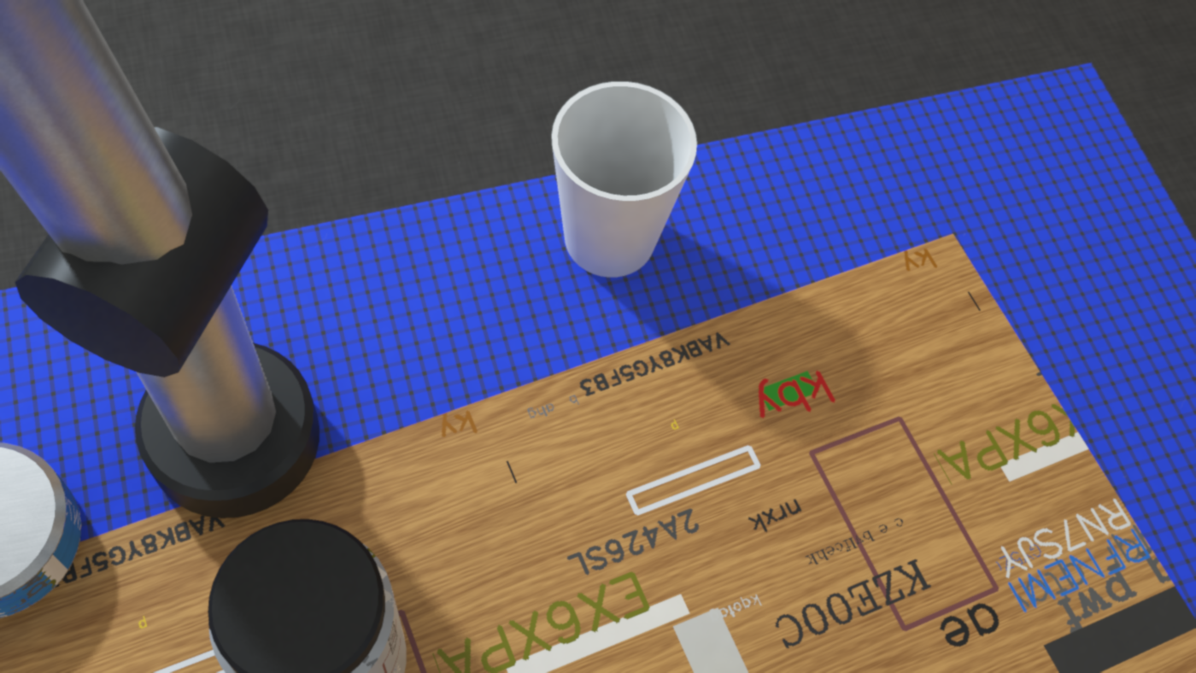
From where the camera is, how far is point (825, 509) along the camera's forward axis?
2.300 feet

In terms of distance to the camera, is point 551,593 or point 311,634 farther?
point 551,593

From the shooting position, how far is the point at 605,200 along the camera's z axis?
66.9 centimetres

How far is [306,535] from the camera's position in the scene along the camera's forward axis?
55.6 cm

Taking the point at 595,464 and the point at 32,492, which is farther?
the point at 595,464

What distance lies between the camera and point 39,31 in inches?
15.32

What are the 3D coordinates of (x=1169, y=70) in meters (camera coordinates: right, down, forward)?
(0.778, -0.362, 1.740)

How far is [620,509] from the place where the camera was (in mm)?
693

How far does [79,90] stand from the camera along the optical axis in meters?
0.41

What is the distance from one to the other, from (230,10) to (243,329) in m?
1.21

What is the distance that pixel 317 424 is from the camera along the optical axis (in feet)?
2.26

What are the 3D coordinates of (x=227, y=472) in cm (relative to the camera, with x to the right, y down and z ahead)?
(-18.8, 6.9, 65.0)

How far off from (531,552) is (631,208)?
0.19 metres

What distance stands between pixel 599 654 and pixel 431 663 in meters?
0.09

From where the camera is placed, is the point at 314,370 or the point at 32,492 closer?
the point at 32,492

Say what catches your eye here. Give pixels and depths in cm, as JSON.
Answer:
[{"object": "jar", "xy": [304, 605], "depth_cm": 54.2}]

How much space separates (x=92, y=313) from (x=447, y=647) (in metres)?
0.26

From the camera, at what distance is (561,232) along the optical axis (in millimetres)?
772
